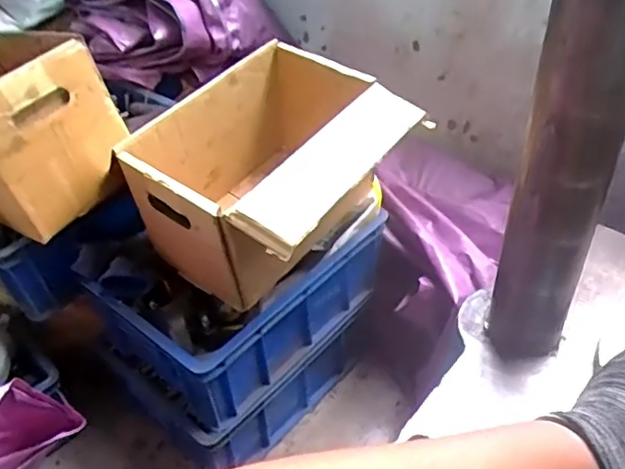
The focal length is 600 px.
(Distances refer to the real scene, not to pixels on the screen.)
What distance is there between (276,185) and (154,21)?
1.705 feet

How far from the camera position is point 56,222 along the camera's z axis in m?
0.802

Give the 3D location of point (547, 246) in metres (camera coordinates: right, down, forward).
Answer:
(0.183, 0.010, 0.464)

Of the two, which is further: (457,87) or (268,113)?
(457,87)

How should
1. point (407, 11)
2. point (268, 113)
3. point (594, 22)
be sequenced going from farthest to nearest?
point (407, 11) > point (268, 113) > point (594, 22)

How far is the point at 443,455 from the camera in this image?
0.304m

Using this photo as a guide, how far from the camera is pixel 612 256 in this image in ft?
2.013

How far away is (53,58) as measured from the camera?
2.407 ft

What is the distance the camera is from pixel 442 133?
3.850ft

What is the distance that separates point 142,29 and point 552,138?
2.965ft

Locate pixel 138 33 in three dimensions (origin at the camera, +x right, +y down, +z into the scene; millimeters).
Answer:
(-322, -371, 1101)

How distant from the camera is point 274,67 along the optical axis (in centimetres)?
91.0

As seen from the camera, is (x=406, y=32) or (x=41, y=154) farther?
(x=406, y=32)

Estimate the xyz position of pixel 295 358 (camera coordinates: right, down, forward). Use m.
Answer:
(-0.025, 0.188, 0.901)

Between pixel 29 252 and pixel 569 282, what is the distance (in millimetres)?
703

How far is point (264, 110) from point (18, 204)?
0.389m

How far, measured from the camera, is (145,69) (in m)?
1.065

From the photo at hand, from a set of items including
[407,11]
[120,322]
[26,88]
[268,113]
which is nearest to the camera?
[26,88]

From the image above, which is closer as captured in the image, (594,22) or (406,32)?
(594,22)

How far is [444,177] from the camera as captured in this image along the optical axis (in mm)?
1081

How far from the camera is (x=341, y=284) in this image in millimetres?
918

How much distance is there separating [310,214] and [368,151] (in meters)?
0.117

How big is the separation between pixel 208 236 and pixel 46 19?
0.771 m
